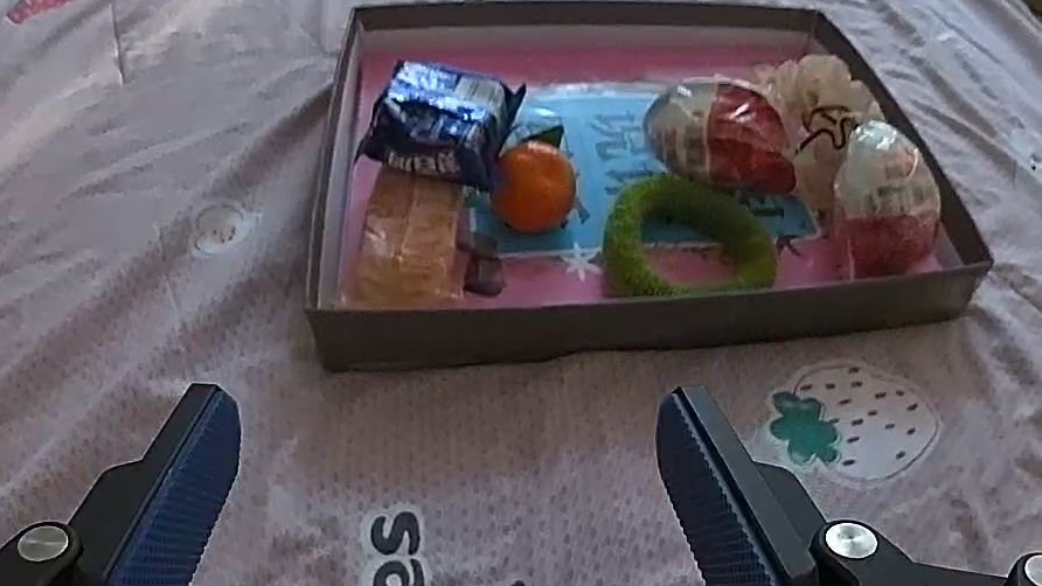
A bar sliding in from the right side of the image would reach which one last, the blue snack packet at [438, 121] or the cream hair scrunchie at [818, 96]?
the blue snack packet
Would 'it's to the right of the cream hair scrunchie at [818, 96]' be a correct hint for locating the wrapped cracker pack at [409, 242] in this photo?
no
